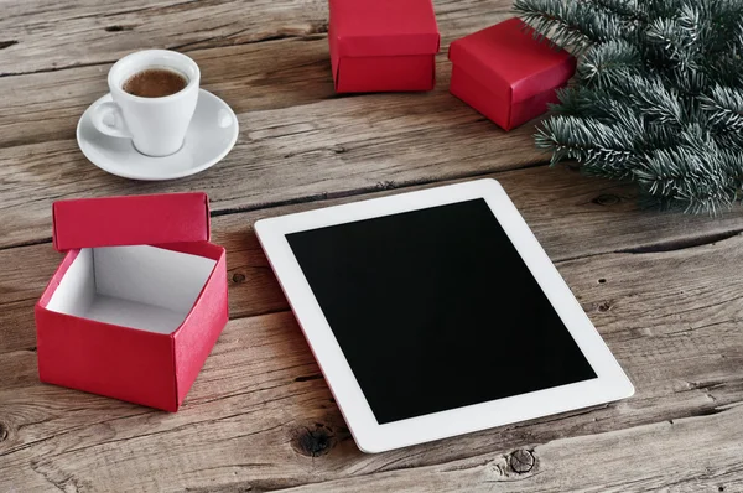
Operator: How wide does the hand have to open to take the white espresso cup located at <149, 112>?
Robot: 2.9 in.
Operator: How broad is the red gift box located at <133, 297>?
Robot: 4.7 in.
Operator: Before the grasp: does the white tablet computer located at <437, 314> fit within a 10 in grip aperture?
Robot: Yes.
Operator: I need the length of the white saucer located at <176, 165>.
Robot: 4.8 in.
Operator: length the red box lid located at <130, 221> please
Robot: 4.1 in.
